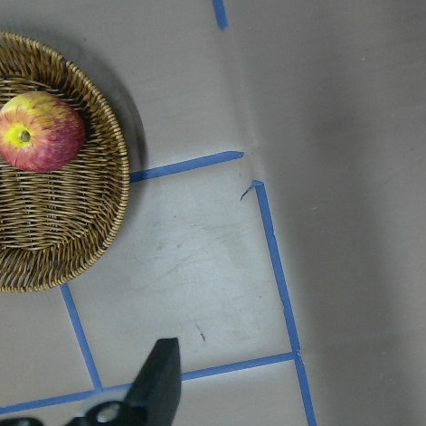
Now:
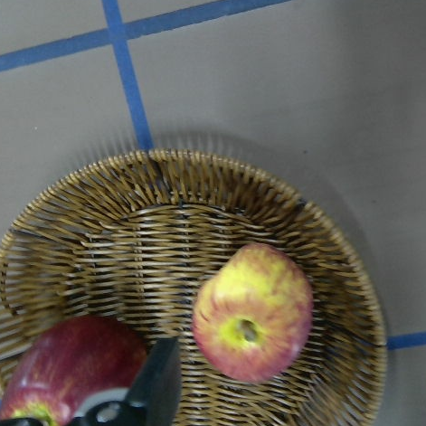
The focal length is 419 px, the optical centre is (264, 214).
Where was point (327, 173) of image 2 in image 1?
[100, 53]
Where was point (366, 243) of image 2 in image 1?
[131, 102]
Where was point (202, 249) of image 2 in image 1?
hidden
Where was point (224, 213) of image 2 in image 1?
[33, 81]
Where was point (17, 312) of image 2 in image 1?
out of view
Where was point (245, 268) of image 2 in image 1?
[21, 96]
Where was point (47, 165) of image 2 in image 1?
out of view
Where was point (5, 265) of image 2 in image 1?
out of view
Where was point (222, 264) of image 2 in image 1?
hidden
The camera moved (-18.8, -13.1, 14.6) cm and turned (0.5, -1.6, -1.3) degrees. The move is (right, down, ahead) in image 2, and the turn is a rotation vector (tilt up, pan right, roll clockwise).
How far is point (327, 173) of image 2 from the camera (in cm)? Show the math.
Match in image 1: (100, 53)
Lens distortion: small
Corrected for the turn = (100, 53) rotated by (-0.5, 1.6, 1.3) degrees = (117, 55)
Parallax in x = 117 - 327 = -210 px
Pixels from centre = 117 - 264 = -147 px
Depth = (focal length * move right - pixels from centre * move ahead) / parallax = (419 * (-18.8) - (-147) * 14.6) / (-210) = (-7877.2 - (-2146.2)) / (-210) = -5731 / (-210) = 27.3 cm
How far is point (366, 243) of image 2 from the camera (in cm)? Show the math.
Match in image 1: (131, 102)
Lens distortion: small
Corrected for the turn = (131, 102) rotated by (-0.5, 1.6, 1.3) degrees = (147, 104)
Parallax in x = 147 - 366 = -219 px
Pixels from centre = 147 - 264 = -117 px
Depth = (focal length * move right - pixels from centre * move ahead) / parallax = (419 * (-18.8) - (-117) * 14.6) / (-219) = (-7877.2 - (-1708.2)) / (-219) = -6169 / (-219) = 28.2 cm
